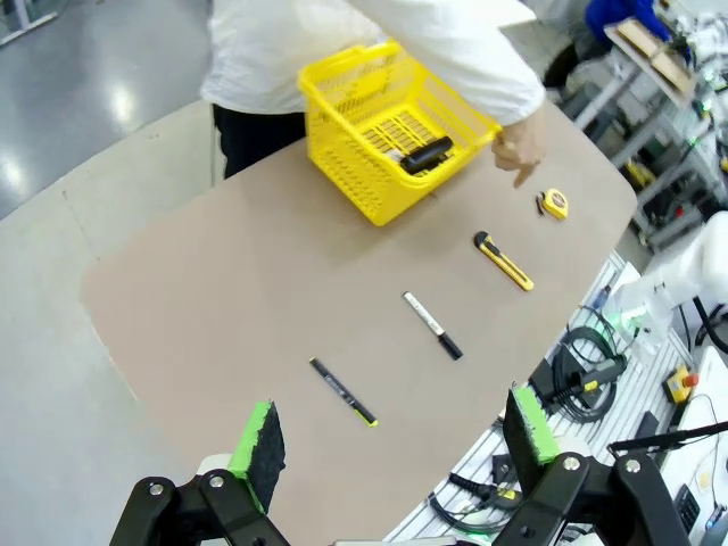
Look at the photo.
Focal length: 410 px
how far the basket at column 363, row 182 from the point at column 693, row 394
~107.0 centimetres.
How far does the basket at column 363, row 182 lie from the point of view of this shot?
~61.5 centimetres.
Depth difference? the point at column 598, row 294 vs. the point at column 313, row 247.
~31.3 centimetres.
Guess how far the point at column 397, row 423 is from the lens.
~59.1 centimetres.
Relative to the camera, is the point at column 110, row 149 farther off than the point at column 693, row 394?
Yes.
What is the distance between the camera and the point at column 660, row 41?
~143.5 centimetres.
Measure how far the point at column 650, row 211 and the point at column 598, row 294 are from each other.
~168.4 centimetres.
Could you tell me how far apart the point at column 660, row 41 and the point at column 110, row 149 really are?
~277.0 centimetres.
